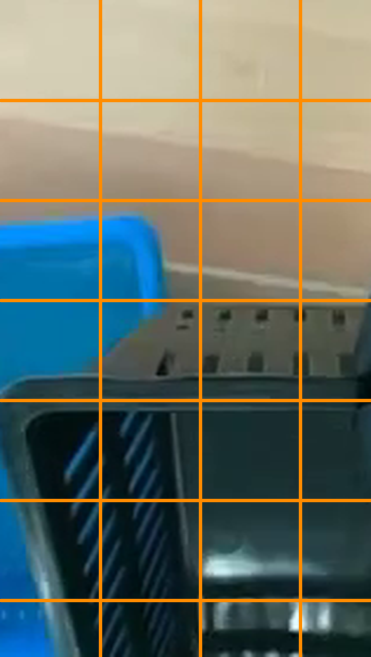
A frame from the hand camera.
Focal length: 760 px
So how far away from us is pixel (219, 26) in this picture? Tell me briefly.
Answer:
Roughly 33.5 cm from the viewpoint.
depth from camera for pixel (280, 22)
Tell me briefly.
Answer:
33.1 cm.
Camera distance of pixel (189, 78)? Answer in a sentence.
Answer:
The camera is 34.3 cm from pixel (189, 78).
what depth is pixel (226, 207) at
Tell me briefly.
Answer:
Approximately 35.5 cm.
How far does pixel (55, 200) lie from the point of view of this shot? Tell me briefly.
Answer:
Close to 36.2 cm.
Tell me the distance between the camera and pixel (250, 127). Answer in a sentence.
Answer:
Pixel (250, 127) sits about 34.4 cm away.
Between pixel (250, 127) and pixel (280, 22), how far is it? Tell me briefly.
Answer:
Somewhere around 4.2 cm.
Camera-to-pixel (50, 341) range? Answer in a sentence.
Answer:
It's 31.5 cm away.
